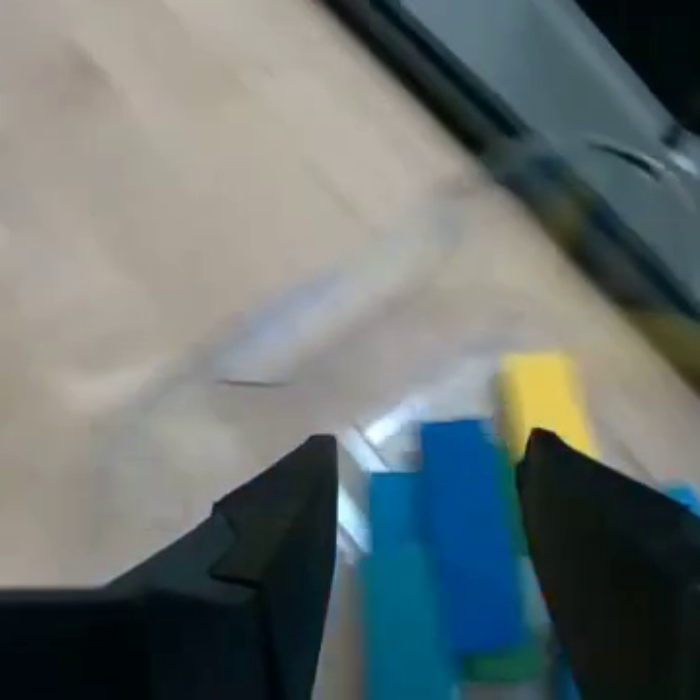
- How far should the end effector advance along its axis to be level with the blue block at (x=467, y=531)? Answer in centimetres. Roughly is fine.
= 7
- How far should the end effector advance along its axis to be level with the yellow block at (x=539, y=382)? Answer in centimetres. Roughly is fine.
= 11
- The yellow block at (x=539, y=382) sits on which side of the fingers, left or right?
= right
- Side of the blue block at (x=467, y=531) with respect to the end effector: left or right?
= right
